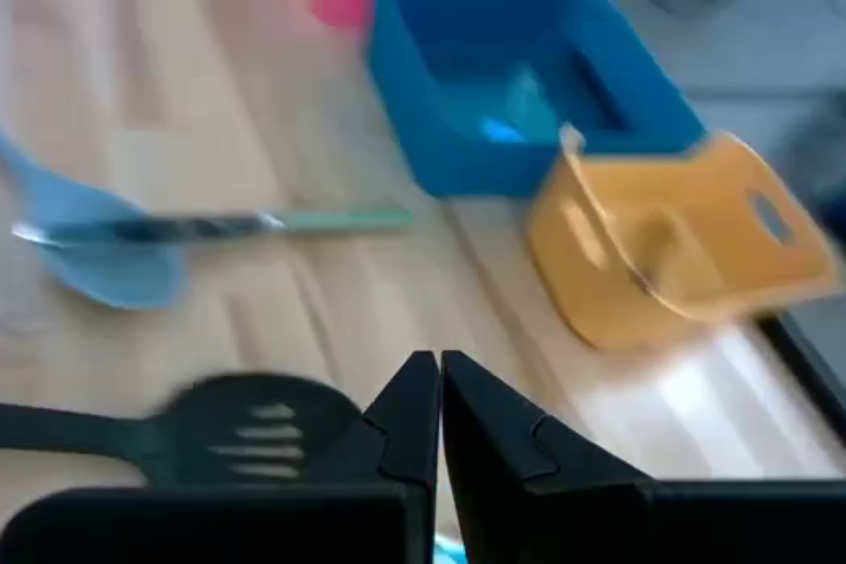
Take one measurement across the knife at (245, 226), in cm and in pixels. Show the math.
Physical span ≈ 22.0 cm
Edges: (20, 236), (412, 219)
Span in pixels = √((412 - 20)² + (236 - 219)²) = 392 px
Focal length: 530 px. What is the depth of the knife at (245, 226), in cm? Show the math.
Depth = focal length · physical span / span in pixels = 530 · 22.0 / 392 = 29.7 cm
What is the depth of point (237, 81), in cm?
37.9
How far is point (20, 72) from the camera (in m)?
0.32
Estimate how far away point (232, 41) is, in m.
0.40
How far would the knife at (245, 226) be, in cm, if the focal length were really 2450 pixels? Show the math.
Depth = focal length · physical span / span in pixels = 2450 · 22.0 / 392 = 137.5 cm
